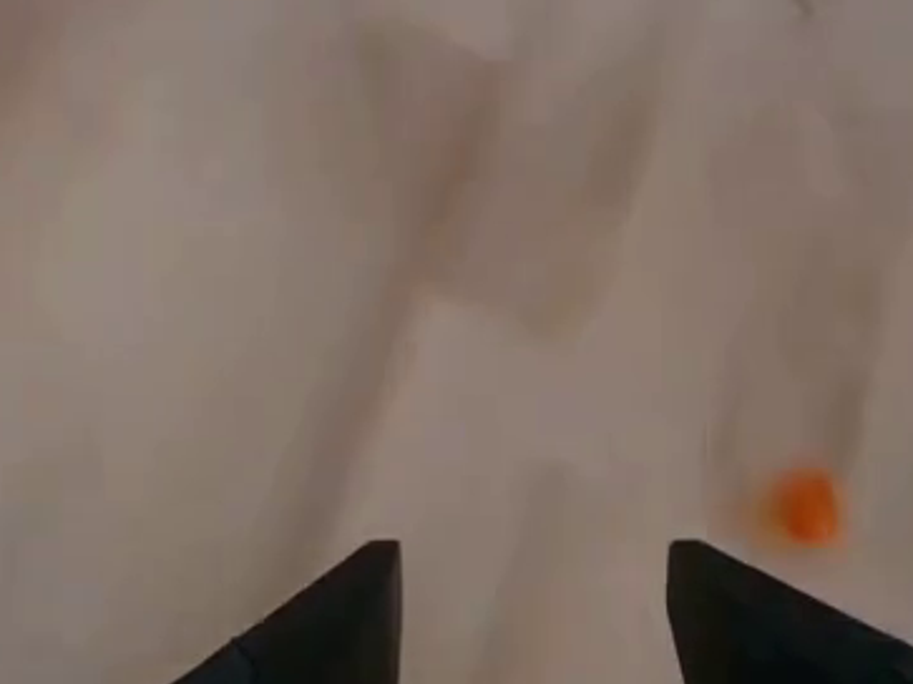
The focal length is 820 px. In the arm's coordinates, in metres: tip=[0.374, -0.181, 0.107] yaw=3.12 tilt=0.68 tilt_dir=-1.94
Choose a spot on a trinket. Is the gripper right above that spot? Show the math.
Trinket: at (808, 504)
Spot straight below the gripper: (399, 629)
Error right in the image ~ 0.120 m
Error up in the image ~ 0.038 m
Image right, in the arm's axes = (cos(yaw), sin(yaw)) = (cos(3.12), sin(3.12)) = (-1.000, 0.022)
Image up, in the arm's axes = (-sin(yaw), cos(yaw)) = (-0.022, -1.000)
Move = error right * image right + error up * image up = 0.120 * (-1.000, 0.022) + 0.038 * (-0.022, -1.000) = (-0.121, -0.035) m
Goal = tip + move = (0.374, -0.181) + (-0.121, -0.035) = (0.253, -0.216) m
Distance to move = sqrt((-0.121)**2 + (-0.035)**2) = 0.126 m
Lined up (within 0.02 m)? 0.126 >= 0.02, so no
